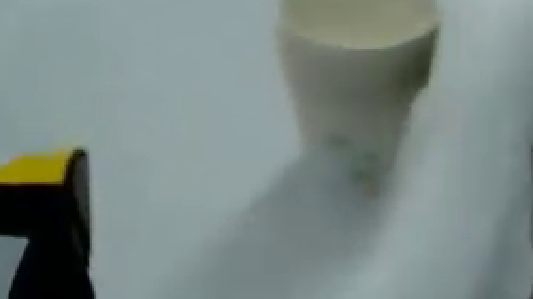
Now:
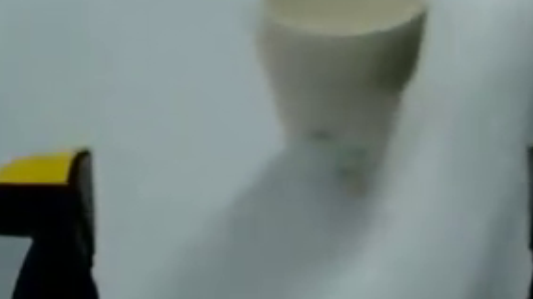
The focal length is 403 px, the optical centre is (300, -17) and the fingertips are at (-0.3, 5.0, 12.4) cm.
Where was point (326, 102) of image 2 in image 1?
[344, 110]
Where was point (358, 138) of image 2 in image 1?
[372, 143]
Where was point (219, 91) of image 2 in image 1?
[233, 97]
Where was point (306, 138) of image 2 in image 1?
[323, 144]
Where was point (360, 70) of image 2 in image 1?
[376, 81]
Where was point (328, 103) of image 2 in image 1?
[345, 111]
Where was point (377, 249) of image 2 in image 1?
[388, 250]
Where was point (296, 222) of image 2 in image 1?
[311, 224]
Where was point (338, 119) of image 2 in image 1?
[354, 126]
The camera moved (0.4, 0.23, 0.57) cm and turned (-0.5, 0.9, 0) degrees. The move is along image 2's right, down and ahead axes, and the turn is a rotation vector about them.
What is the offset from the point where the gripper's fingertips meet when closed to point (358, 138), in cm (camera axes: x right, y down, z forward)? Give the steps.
Match in image 1: (372, 143)
Lens distortion: too large to triangulate
Depth ≈ 16.9 cm
Right of the camera ≈ 2.6 cm
Down from the camera ≈ 6.9 cm
Offset = (right, down, depth) - fingertips = (2.6, 6.9, 16.9) - (-0.3, 5.0, 12.4) = (2.9, 1.9, 4.5) cm
Would closing now pinch that exact spot? no
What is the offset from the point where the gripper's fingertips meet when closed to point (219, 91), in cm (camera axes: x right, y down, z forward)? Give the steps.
Match in image 1: (233, 97)
Lens distortion: small
Corrected for the turn = (233, 97) rotated by (0.5, -0.9, 0) degrees = (227, 94)
Parallax in x = 227 - 219 = 8 px, too small to triangulate
Depth ≈ 27.1 cm
Right of the camera ≈ -5.7 cm
Down from the camera ≈ 7.5 cm
Offset = (right, down, depth) - fingertips = (-5.7, 7.5, 27.1) - (-0.3, 5.0, 12.4) = (-5.4, 2.5, 14.7) cm
Would closing now pinch that exact spot? no
